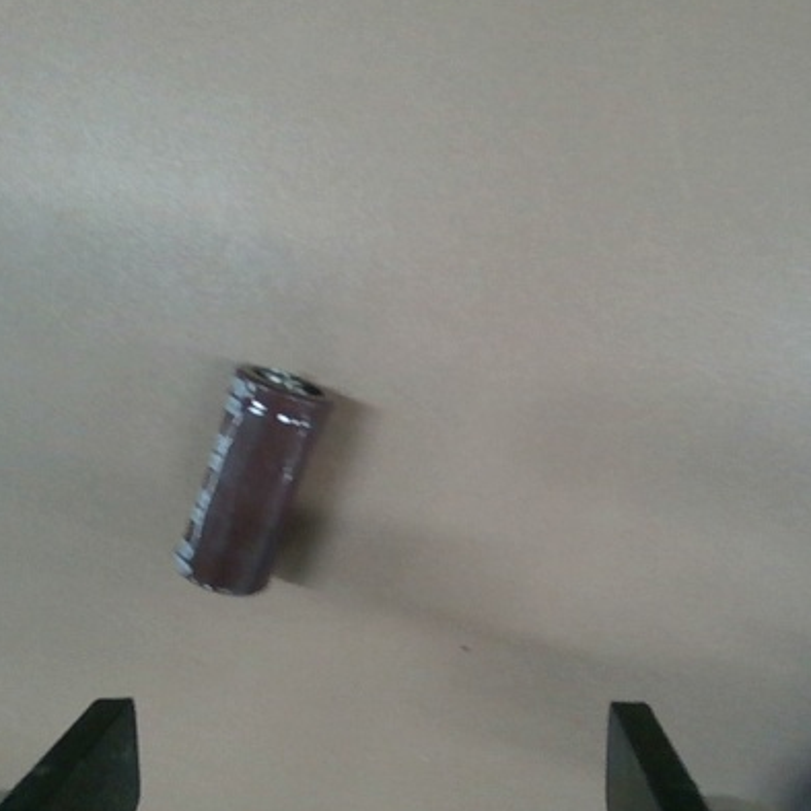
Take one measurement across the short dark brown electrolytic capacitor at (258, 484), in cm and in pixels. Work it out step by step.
Actual size ≈ 2.5 cm
Edge pixels: (207, 467), (293, 496)
Apparent size = √((293 - 207)² + (496 - 467)²) = 91 px
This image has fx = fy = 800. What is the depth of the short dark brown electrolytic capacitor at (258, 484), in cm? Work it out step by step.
Depth = focal length × actual size / apparent size = 800 × 2.5 / 91 = 22.0 cm
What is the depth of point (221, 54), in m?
0.23
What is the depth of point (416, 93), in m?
0.22
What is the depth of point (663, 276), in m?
0.22
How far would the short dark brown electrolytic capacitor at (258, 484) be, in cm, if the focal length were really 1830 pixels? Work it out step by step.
Depth = focal length × actual size / apparent size = 1830 × 2.5 / 91 = 50.3 cm
